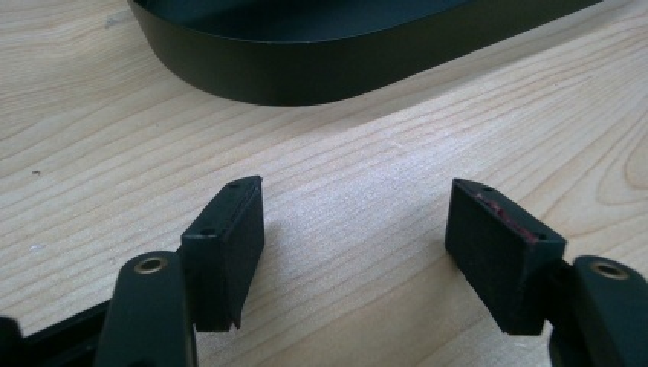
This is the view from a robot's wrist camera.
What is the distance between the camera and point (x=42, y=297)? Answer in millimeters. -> Estimated at 96mm.
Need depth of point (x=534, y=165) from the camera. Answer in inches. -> Estimated at 4.8in.
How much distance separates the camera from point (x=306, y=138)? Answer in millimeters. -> Close to 127mm.
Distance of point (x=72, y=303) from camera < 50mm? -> no
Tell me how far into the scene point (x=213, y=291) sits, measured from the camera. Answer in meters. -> Looks like 0.066m.
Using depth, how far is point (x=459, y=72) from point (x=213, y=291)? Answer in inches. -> Around 5.3in, point to point.
